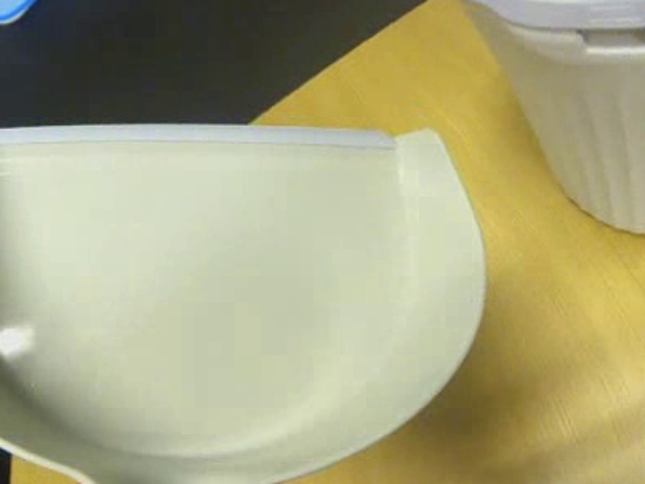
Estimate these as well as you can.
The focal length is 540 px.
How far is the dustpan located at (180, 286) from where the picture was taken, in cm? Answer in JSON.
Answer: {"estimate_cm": 17.1}
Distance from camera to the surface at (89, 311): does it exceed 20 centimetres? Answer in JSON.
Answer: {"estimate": false}
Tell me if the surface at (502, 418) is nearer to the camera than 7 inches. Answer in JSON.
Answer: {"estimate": false}
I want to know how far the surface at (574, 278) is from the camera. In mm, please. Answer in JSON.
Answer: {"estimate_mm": 381}
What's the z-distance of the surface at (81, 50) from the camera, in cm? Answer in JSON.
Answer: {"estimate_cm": 49.5}
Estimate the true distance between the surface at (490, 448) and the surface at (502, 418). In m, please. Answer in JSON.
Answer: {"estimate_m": 0.026}
